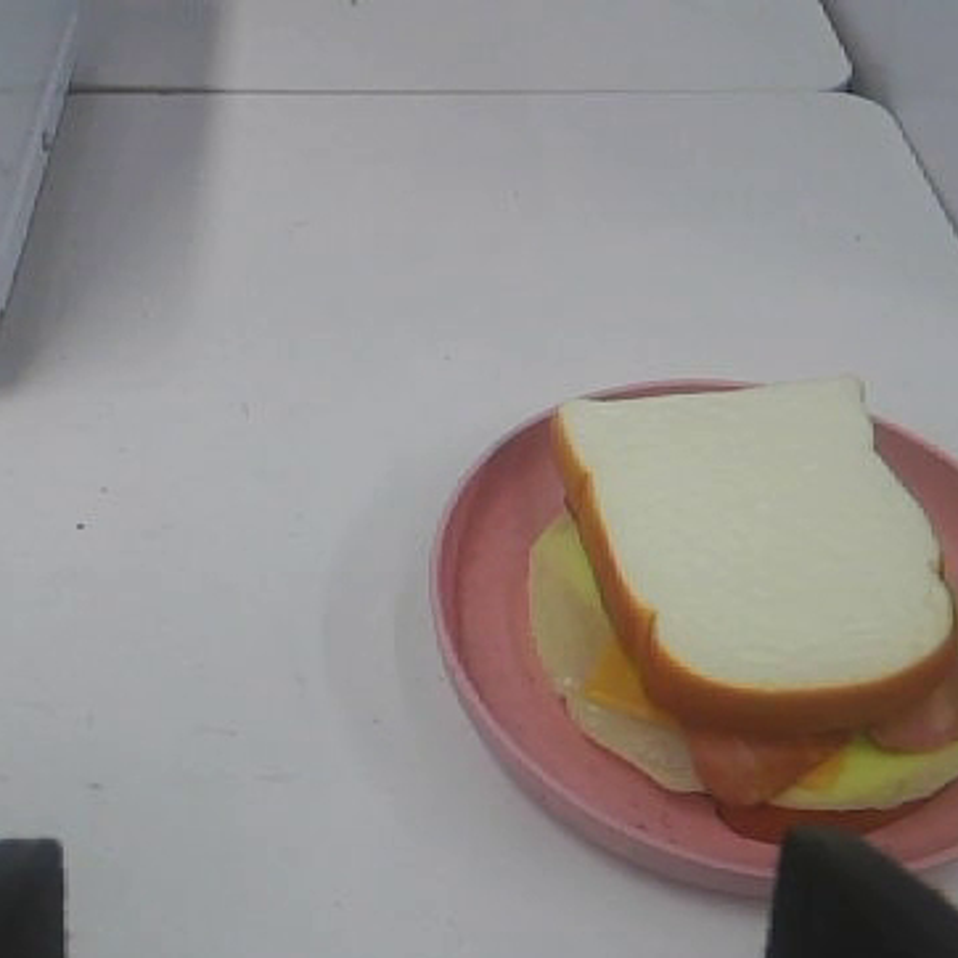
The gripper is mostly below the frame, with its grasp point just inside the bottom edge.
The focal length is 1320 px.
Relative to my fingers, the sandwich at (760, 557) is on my right.
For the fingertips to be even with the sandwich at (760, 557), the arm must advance 28 centimetres.
